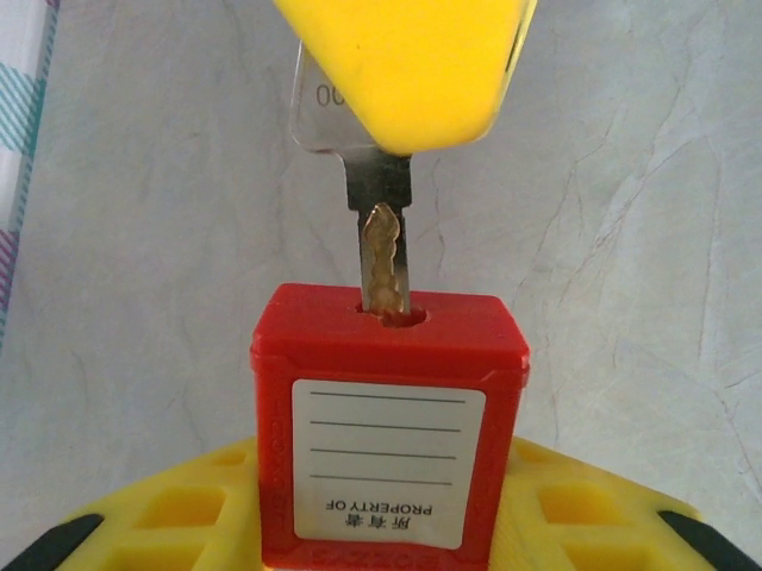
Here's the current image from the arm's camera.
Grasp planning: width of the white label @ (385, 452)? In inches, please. A gripper closing on the white label @ (385, 452) needs an opening of about 1.0 inches.
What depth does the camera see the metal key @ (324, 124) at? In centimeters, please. Measured from the camera, the metal key @ (324, 124) is 6.8 centimeters away.
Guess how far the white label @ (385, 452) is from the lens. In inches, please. Along the camera's viewing axis, the white label @ (385, 452) is 2.6 inches out.
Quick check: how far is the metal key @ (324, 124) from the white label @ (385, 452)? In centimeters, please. distance from the metal key @ (324, 124) to the white label @ (385, 452) is roughly 4.8 centimeters
